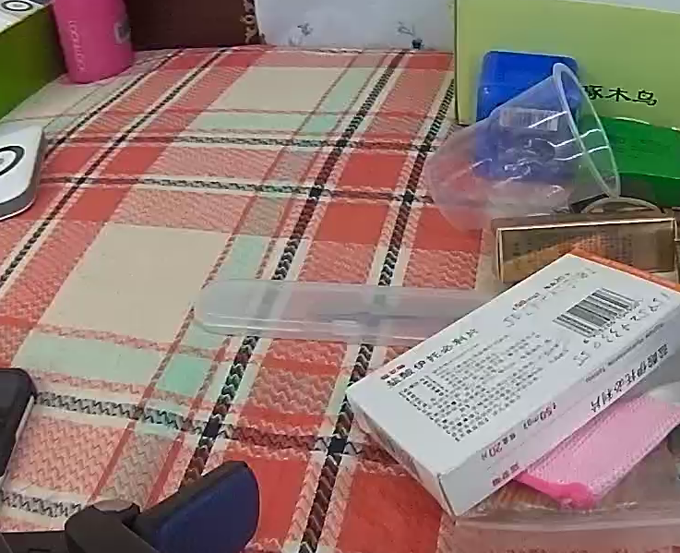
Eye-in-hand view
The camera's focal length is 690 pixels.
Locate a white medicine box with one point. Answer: (530, 367)
